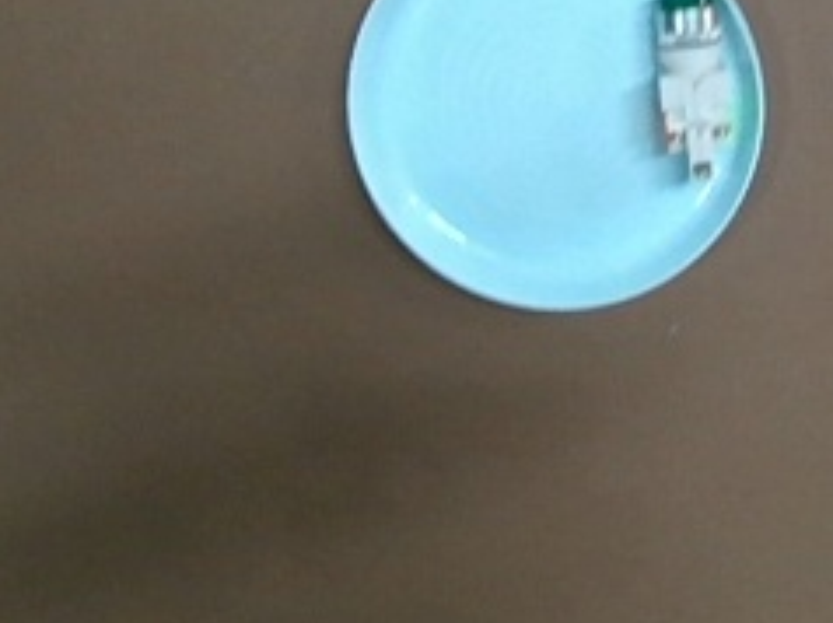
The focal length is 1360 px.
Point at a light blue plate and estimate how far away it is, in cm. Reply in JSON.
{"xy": [519, 169], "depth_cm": 62.2}
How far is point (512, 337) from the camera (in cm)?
64.3
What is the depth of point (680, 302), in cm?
63.3
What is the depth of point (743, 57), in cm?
59.2
